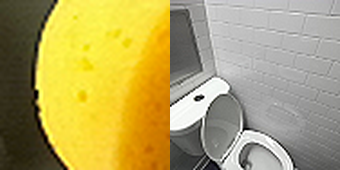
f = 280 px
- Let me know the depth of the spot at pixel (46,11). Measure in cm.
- 23.0 cm.
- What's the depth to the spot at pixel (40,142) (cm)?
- 24.7 cm.
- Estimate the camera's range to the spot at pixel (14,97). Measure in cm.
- 25.4 cm.
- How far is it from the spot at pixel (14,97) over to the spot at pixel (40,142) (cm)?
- 4.6 cm.
